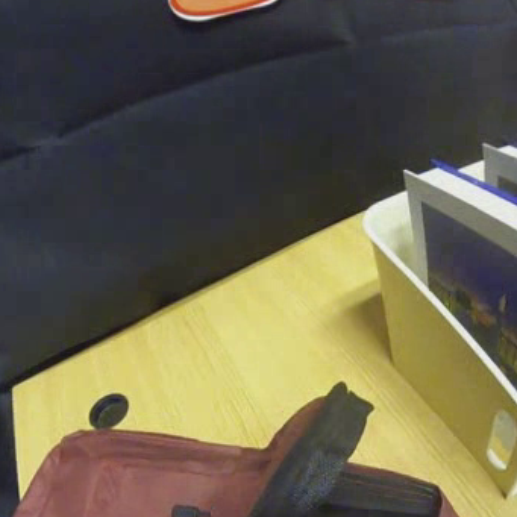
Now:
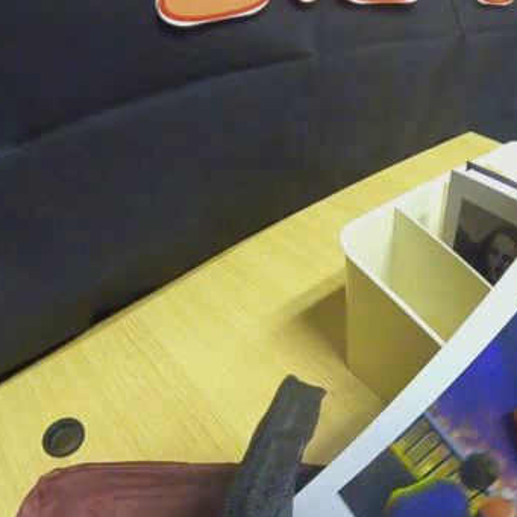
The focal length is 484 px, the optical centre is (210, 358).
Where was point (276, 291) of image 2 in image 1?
[335, 283]
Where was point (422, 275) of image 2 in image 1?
hidden
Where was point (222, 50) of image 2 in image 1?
[248, 41]
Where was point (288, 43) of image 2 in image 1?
[319, 31]
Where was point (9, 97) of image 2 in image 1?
[47, 96]
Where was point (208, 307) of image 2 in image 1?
[267, 297]
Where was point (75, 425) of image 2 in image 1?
[121, 400]
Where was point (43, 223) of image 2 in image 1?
[93, 208]
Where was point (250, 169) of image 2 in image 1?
[304, 159]
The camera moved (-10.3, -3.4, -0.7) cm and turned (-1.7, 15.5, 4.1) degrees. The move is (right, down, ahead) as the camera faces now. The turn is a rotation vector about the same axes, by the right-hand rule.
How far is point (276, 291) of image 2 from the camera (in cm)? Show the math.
In image 1: (335, 283)
Lens distortion: too large to triangulate
Estimated depth ≈ 64.2 cm
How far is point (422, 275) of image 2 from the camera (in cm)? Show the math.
In image 1: hidden, so can't triangulate
Estimated depth ≈ 46.1 cm
